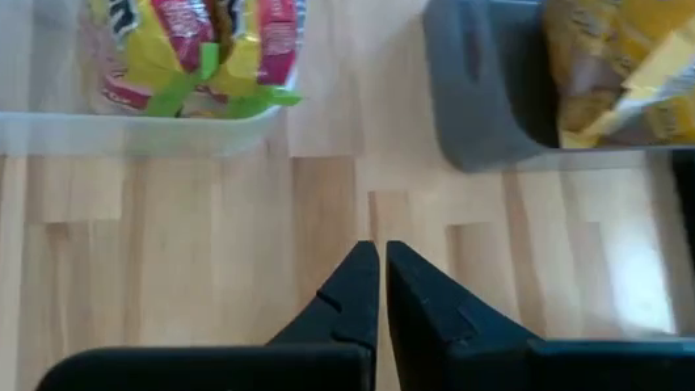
Which is the more distant of point (578, 221) and the pink-and-green packet at (192, 28)?
Point (578, 221)
depth of point (104, 180)
8.6 inches
What's the as-the-crow-flies distance from the pink-and-green packet at (192, 28) to point (578, 221)?
10.2 inches
Is point (416, 270) more distant from the camera than 2 inches? (Y/N)
Y
Which would the camera see as farther away: point (413, 383) or point (118, 101)?
Point (118, 101)
Depth reading at point (151, 181)?
8.8 inches
